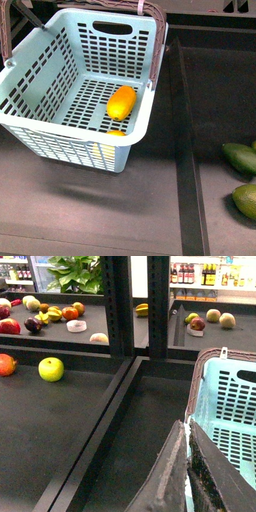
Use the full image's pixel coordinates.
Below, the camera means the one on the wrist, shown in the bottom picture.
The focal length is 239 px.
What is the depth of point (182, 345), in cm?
109.2
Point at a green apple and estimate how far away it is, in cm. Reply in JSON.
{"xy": [50, 369], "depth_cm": 81.6}
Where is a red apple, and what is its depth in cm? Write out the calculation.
Location: (2, 364)
Endpoints: (3, 353), (3, 376)
Size in pixels = 376 − 353 = 23 px
Real size ≈ 8.3 cm
Distance from the camera = focal length × real size ÷ size in pixels = 239 × 8.3 ÷ 23 = 86.2 cm
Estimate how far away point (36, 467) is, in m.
0.543
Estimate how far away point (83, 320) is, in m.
1.413
